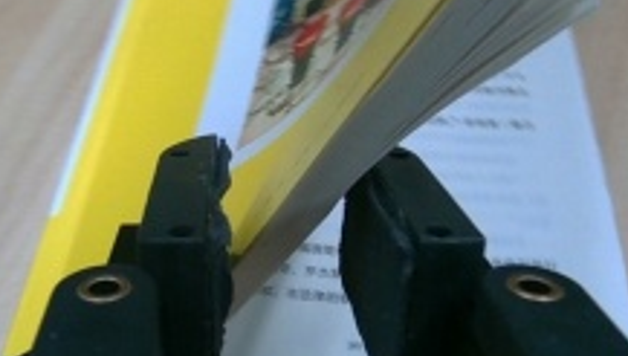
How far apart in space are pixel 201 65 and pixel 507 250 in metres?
0.11

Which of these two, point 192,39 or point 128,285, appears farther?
point 192,39

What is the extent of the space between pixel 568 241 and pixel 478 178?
2.9 cm

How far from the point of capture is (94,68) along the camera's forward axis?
0.21 metres

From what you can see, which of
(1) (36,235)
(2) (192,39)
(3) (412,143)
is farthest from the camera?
(2) (192,39)

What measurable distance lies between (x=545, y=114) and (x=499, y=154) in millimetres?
24

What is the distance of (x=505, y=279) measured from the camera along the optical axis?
0.08 meters

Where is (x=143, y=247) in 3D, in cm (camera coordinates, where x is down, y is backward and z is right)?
(0.9, -7.8, -2.2)

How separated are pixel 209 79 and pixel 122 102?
2.9cm

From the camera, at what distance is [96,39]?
0.705ft

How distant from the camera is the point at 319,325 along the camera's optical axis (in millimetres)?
160

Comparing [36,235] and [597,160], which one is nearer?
[36,235]

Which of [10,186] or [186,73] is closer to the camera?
[10,186]

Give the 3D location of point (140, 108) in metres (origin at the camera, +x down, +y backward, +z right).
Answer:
(-0.022, -0.194, -0.055)

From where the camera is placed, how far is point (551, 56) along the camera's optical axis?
21.7 cm

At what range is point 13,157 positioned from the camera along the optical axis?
0.18 metres

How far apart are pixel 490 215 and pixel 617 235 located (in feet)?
0.11

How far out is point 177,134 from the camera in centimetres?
18.9

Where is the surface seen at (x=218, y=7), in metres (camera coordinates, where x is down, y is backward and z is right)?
(-0.060, -0.223, -0.034)

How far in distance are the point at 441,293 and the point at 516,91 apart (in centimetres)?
14.2

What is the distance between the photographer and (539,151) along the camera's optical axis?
7.65 inches

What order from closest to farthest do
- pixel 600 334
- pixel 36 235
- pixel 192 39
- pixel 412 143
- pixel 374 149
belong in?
pixel 600 334
pixel 374 149
pixel 36 235
pixel 412 143
pixel 192 39

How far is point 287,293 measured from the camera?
0.17 m
